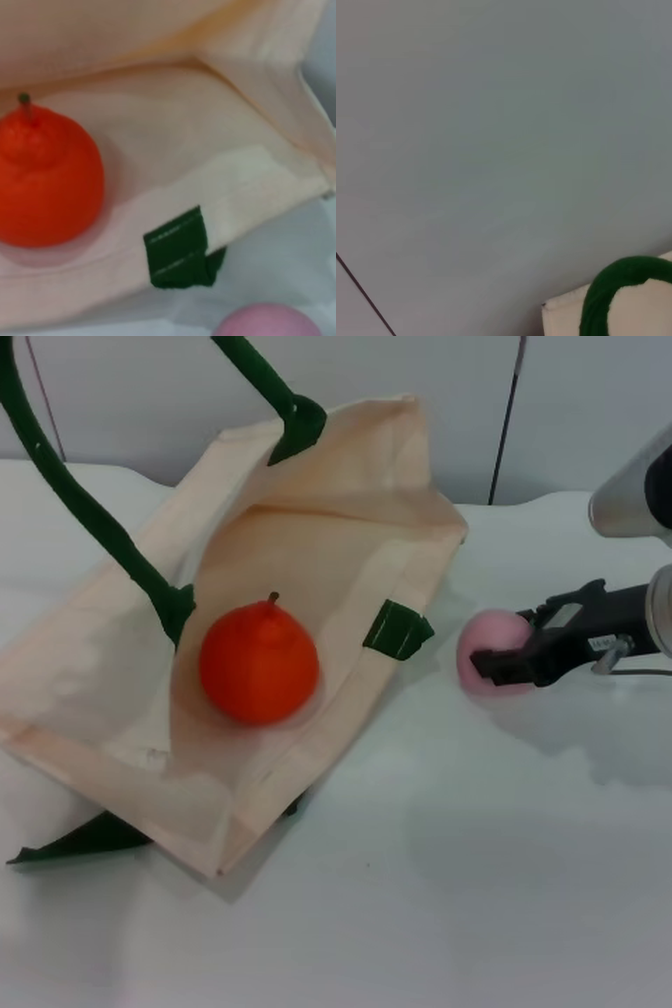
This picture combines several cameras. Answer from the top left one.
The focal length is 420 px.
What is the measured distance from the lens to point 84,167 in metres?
0.267

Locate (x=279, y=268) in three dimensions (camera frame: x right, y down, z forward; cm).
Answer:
(7.6, 6.9, 28.9)

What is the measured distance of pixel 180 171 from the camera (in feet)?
0.992

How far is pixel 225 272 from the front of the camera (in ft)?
0.938

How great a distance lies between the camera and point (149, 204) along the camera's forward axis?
290 millimetres

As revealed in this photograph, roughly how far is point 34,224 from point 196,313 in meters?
0.113

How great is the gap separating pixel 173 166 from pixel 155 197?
0.094 feet

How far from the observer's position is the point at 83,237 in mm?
280

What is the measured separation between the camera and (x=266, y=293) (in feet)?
0.915

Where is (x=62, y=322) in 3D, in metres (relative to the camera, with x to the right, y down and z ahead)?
(-0.062, 0.091, 0.252)

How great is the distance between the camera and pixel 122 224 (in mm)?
284

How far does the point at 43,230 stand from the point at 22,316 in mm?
50

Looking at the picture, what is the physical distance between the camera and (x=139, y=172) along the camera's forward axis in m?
0.305

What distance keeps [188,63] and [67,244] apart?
0.565 ft

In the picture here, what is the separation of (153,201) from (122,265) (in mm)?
50

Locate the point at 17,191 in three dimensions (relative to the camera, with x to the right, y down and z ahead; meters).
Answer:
(-0.088, 0.014, 0.250)

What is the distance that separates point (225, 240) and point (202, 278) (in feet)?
0.085

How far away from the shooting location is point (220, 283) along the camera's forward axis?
281mm
